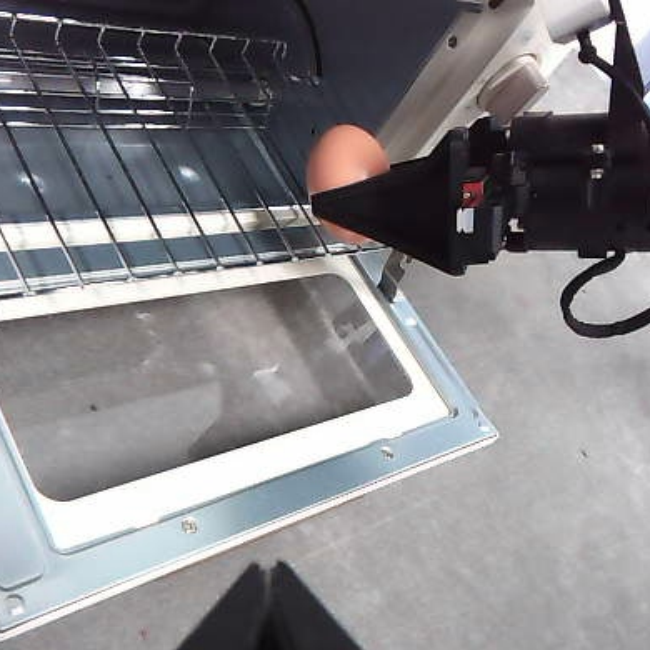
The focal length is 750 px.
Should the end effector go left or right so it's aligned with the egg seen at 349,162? right
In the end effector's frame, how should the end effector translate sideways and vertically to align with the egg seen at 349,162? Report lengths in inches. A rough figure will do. right by 2 inches, then up by 2 inches
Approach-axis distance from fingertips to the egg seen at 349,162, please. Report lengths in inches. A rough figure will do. 12 inches
